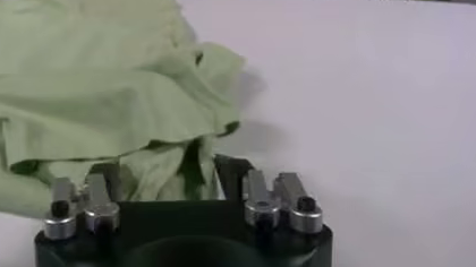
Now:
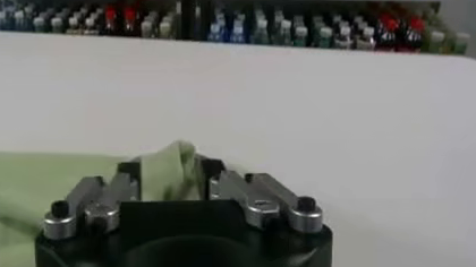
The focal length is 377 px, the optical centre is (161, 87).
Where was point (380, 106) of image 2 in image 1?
[383, 52]
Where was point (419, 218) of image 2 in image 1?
[429, 169]
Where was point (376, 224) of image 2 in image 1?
[382, 175]
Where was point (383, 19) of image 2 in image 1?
out of view
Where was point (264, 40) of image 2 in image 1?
out of view
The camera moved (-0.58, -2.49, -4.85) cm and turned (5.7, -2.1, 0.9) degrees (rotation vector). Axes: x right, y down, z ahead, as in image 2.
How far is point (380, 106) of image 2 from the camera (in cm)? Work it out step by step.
In image 1: (383, 52)
Lens distortion: small
With the camera's turn undone = (383, 52) rotated by (-5.7, 2.1, -0.9) degrees = (401, 86)
Parallax in x = 401 - 380 = 21 px
Pixels from centre = 401 - 161 = 240 px
Depth = (focal length · move right - pixels from centre · move ahead) / parallax = (377 · (-0.58) - 240 · (-4.85)) / 21 = (-218.66 - (-1164)) / 21 = 945.34 / 21 = 45.0 cm
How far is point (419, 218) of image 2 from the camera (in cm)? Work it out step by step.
In image 1: (429, 169)
Lens distortion: small
With the camera's turn undone = (429, 169) rotated by (-5.7, 2.1, -0.9) degrees = (460, 208)
Parallax in x = 460 - 419 = 41 px
Pixels from centre = 460 - 161 = 299 px
Depth = (focal length · move right - pixels from centre · move ahead) / parallax = (377 · (-0.58) - 299 · (-4.85)) / 41 = (-218.66 - (-1450.15)) / 41 = 1231.49 / 41 = 30.0 cm
